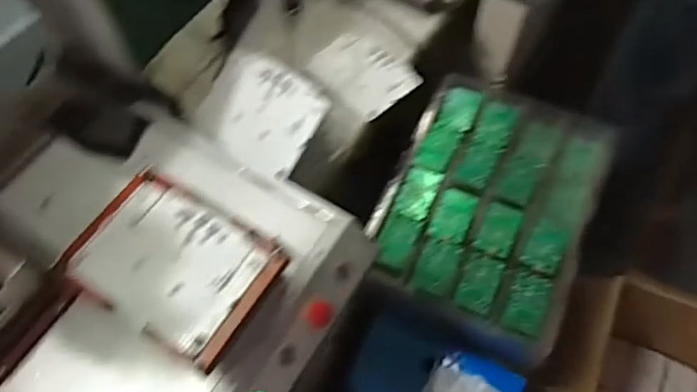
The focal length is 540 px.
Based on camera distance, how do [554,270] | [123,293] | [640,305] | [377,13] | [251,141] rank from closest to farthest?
[123,293], [251,141], [554,270], [377,13], [640,305]

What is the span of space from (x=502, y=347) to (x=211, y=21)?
2.606 feet

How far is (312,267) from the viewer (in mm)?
650

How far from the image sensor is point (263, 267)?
1.930 feet

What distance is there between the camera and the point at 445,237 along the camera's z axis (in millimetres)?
951

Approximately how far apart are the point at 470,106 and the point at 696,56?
545 mm

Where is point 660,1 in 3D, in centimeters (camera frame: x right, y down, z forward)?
(64.7, -40.3, 111.5)

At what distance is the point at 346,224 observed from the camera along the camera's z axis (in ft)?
2.243

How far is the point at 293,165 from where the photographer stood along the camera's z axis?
0.733m

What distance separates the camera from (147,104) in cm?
79.3

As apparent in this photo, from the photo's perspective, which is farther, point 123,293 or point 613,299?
point 613,299

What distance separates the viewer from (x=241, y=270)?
58.6cm

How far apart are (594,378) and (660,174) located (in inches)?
26.95

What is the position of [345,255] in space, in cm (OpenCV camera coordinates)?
(-0.4, 7.4, 66.9)

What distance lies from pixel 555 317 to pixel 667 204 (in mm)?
817

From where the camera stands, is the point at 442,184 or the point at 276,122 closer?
the point at 276,122

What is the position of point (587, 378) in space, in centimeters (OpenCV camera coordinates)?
(46.1, 35.1, 104.0)

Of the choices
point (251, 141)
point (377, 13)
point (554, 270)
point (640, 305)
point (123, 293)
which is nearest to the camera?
point (123, 293)

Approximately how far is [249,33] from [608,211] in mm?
1026

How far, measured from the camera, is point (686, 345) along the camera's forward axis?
4.445 feet

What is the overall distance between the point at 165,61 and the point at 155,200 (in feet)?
1.377

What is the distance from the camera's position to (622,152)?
1.392 metres
